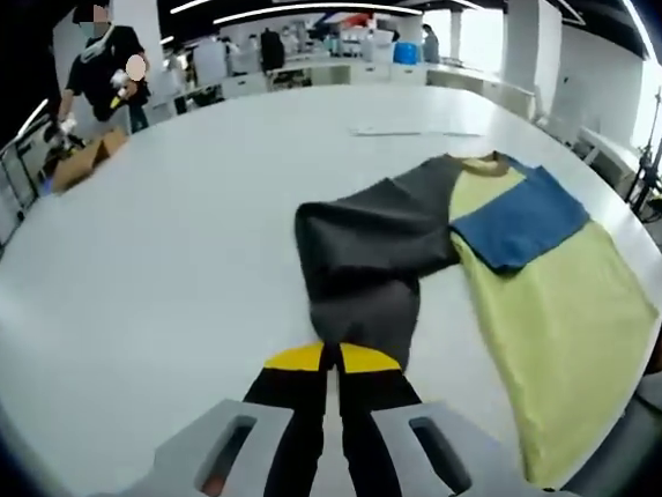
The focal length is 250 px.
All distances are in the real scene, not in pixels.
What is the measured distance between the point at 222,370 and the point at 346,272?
0.13 meters

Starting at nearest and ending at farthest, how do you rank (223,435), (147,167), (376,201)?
(223,435) → (376,201) → (147,167)

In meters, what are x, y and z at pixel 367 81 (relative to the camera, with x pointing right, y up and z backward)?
(0.348, 1.546, -1.882)

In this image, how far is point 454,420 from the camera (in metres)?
0.05

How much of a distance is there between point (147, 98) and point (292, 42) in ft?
16.55

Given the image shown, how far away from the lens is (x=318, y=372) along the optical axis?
0.09 m

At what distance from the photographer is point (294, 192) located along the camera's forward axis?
1.001 ft

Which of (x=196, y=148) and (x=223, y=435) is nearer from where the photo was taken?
(x=223, y=435)

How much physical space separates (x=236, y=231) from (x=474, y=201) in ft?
0.96

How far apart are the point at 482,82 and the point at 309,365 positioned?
3.17 m

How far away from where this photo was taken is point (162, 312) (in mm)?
198

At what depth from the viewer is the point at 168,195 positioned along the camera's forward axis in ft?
1.10

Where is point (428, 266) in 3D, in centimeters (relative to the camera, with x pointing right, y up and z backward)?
(8.8, -1.6, -21.0)

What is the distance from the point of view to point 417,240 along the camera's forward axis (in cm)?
22.6

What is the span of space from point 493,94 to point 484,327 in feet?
10.48

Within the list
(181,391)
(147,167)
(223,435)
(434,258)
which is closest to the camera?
(223,435)

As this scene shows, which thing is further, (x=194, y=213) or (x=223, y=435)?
(x=194, y=213)

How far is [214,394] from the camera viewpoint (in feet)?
0.49

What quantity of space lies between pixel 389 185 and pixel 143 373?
1.130ft

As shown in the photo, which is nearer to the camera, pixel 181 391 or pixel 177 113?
pixel 181 391

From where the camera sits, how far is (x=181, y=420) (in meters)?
0.13

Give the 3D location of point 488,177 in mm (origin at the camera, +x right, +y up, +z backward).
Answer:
(242, 107, -310)

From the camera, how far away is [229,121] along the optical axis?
22.58 inches
